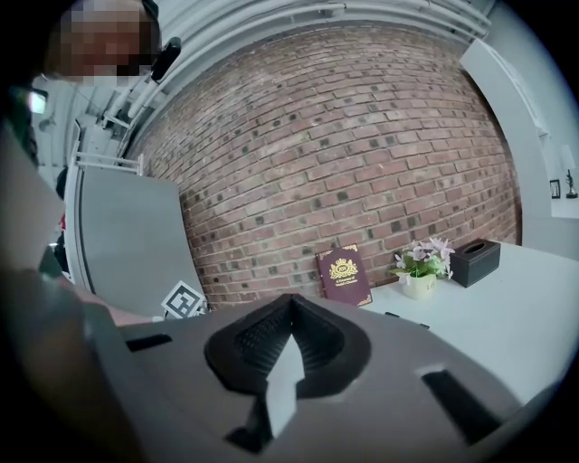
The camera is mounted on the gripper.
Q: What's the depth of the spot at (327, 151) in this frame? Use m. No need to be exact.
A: 0.51
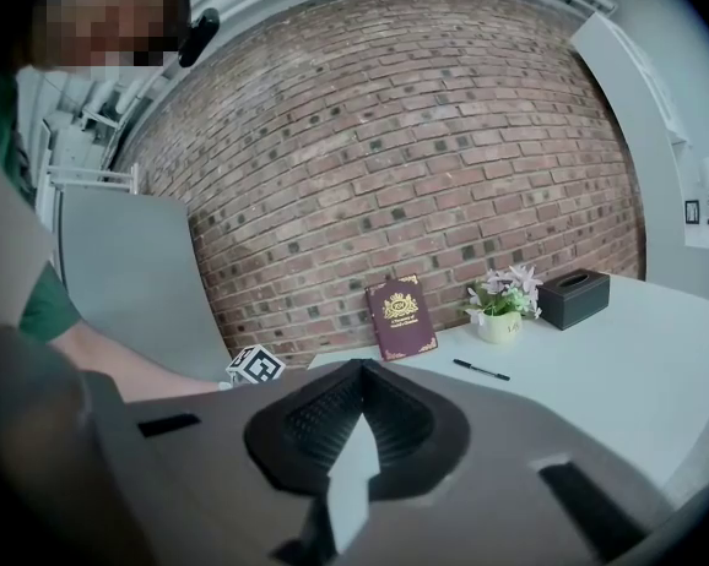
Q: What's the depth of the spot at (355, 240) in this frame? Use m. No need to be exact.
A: 0.57
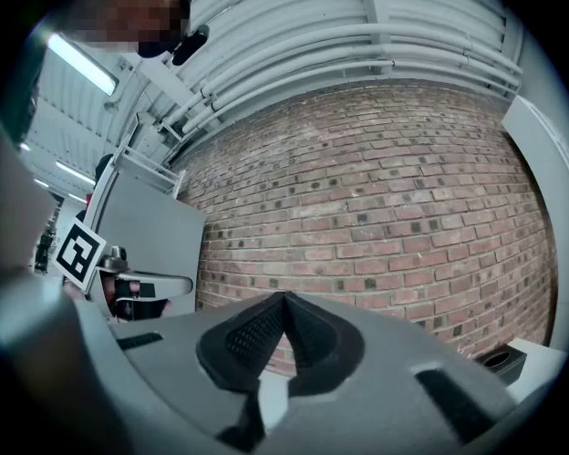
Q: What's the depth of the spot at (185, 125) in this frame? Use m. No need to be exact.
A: 1.06
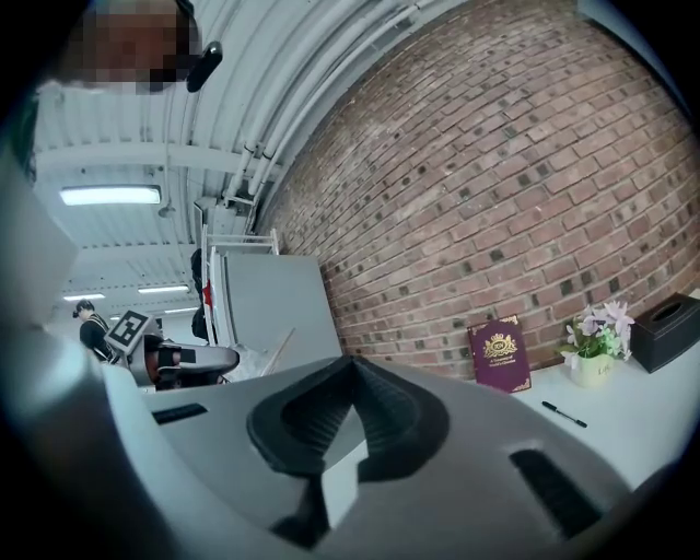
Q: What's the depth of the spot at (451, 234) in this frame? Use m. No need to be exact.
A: 0.53
